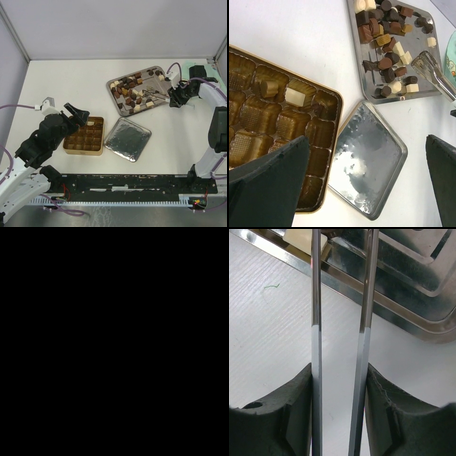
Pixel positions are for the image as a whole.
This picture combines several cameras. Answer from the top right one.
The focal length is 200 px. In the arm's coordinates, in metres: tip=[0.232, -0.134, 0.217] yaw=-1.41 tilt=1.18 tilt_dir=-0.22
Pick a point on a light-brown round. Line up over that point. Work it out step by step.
Light-brown round: at (269, 88)
Where the gripper would land: (274, 142)
Error right in the image ≈ -0.021 m
Error up in the image ≈ 0.073 m
Image right, in the arm's axes = (cos(yaw), sin(yaw)) = (cos(-1.41), sin(-1.41)) = (0.160, -0.987)
Image up, in the arm's axes = (-sin(yaw), cos(yaw)) = (0.987, 0.160)
Move = error right × image right + error up × image up = -0.021 × (0.160, -0.987) + 0.073 × (0.987, 0.160) = (0.069, 0.032) m
New position = tip + move = (0.232, -0.134) + (0.069, 0.032) = (0.301, -0.102) m
Distance to move = √(0.069² + 0.032²) = 0.076 m
Already lined up (within 0.02 m)? 0.076 ≥ 0.02, so no
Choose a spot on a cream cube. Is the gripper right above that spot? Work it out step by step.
Cream cube: at (294, 96)
Where the gripper would land: (274, 142)
Error right in the image ≈ 0.017 m
Error up in the image ≈ 0.068 m
Image right, in the arm's axes = (cos(yaw), sin(yaw)) = (cos(-1.41), sin(-1.41)) = (0.160, -0.987)
Image up, in the arm's axes = (-sin(yaw), cos(yaw)) = (0.987, 0.160)
Move = error right × image right + error up × image up = 0.017 × (0.160, -0.987) + 0.068 × (0.987, 0.160) = (0.070, -0.006) m
New position = tip + move = (0.232, -0.134) + (0.070, -0.006) = (0.302, -0.140) m
Distance to move = √(0.070² + (-0.006)²) = 0.070 m
Lined up (within 0.02 m)? 0.070 ≥ 0.02, so no
